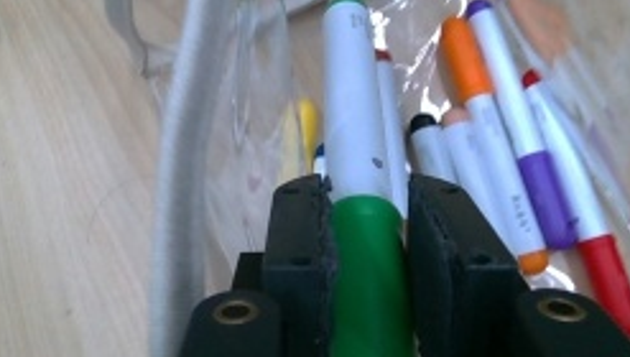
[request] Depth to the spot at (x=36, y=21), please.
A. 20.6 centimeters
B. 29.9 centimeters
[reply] B
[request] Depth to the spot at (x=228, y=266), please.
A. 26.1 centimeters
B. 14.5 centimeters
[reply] A
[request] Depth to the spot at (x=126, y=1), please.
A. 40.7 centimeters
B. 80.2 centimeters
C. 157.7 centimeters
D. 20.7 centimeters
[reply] D
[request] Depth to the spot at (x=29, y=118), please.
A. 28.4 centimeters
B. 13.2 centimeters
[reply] A
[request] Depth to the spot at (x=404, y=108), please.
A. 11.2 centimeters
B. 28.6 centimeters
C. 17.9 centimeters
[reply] B
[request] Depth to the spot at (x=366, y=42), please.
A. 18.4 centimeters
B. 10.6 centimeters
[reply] A
